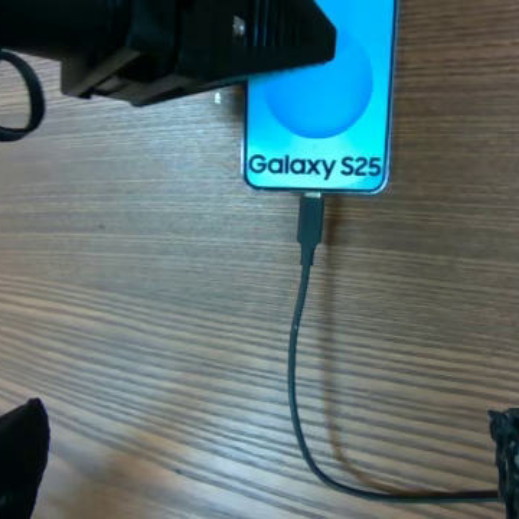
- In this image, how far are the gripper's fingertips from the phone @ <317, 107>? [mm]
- 174 mm
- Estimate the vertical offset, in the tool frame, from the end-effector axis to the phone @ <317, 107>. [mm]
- up by 43 mm
